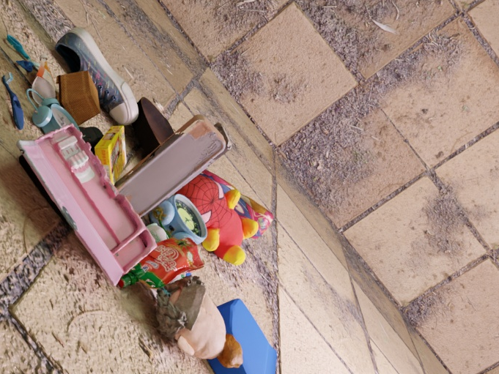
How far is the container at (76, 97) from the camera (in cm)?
122.3
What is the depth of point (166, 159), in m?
1.13
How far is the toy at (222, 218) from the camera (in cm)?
140.8
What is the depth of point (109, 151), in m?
1.19
